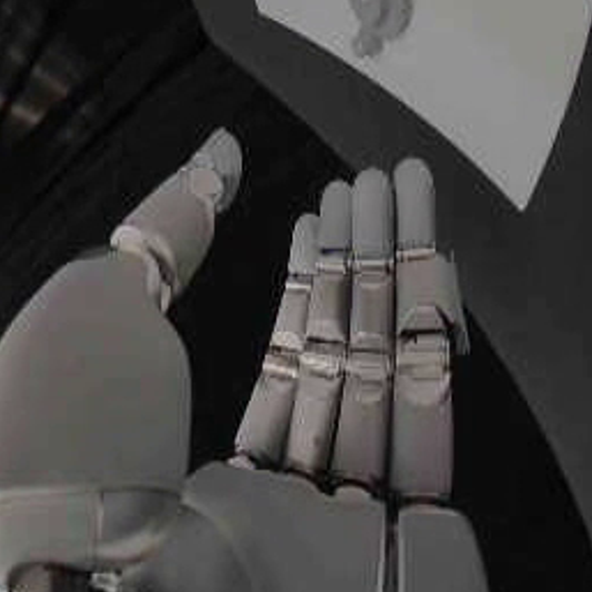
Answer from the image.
| which farther point [81, 93] or point [482, 84] | Point [81, 93] |
| measured depth of point [429, 3] | 14 centimeters |
| point [358, 42] depth from viewpoint | 18 centimeters |
| point [1, 65]/point [72, 199] farther from lens | Point [72, 199] |
| camera depth of point [307, 100] | 37 centimeters |
| 3D dist point [81, 93] to point [72, 199] | 26 centimeters |
| Distance (point [358, 42], point [429, 3]) | 6 centimeters |
